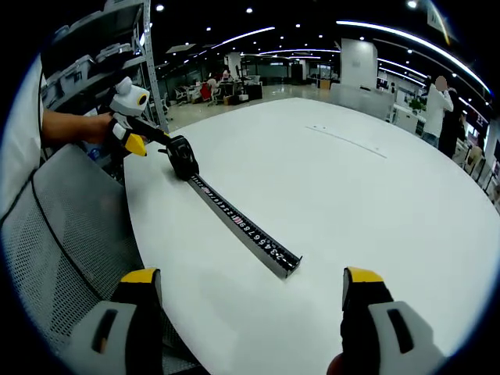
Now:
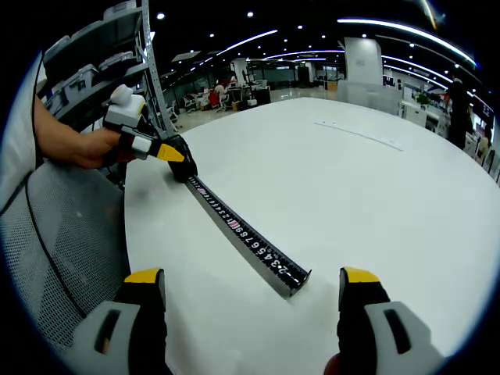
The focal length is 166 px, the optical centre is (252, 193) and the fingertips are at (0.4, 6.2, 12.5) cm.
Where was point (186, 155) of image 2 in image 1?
[189, 156]
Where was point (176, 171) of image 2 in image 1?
[179, 170]
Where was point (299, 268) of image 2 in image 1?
[292, 255]
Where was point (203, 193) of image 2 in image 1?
[207, 192]
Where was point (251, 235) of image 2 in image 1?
[252, 229]
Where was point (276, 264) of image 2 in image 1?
[274, 252]
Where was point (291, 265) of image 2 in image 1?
[285, 252]
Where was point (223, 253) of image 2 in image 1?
[229, 244]
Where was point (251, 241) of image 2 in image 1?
[253, 234]
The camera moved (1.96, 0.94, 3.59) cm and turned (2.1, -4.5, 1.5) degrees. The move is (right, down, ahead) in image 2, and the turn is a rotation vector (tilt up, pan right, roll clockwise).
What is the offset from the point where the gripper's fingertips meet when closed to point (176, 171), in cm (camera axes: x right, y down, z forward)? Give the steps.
Match in image 1: (179, 170)
Lens distortion: small
Corrected for the turn = (179, 170) rotated by (-2.1, 4.5, -1.5) degrees = (194, 178)
Disparity in x = 194 - 176 = 18 px
Pixels from centre = 194 - 252 = -58 px
Depth = (focal length · move right - pixels from centre · move ahead) / disparity = (166 · 1.96 - (-58) · 3.59) / 18 = (325.36 - (-208.22)) / 18 = 533.58 / 18 = 29.6 cm
Right of the camera ≈ -14.9 cm
Down from the camera ≈ -4.2 cm
From the fingertips = (right, down, depth) - fingertips = (-14.9, -4.2, 29.6) - (0.4, 6.2, 12.5) = (-15.3, -10.4, 17.1) cm
If I closed now, would that point be between the fingertips? no
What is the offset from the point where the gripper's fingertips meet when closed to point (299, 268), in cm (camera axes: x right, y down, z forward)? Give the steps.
Match in image 1: (292, 255)
Lens distortion: too large to triangulate
Depth ≈ 12.9 cm
Right of the camera ≈ 4.1 cm
Down from the camera ≈ 6.5 cm
From the fingertips = (right, down, depth) - fingertips = (4.1, 6.5, 12.9) - (0.4, 6.2, 12.5) = (3.7, 0.3, 0.4) cm
If I closed now, would that point be between the fingertips? maybe
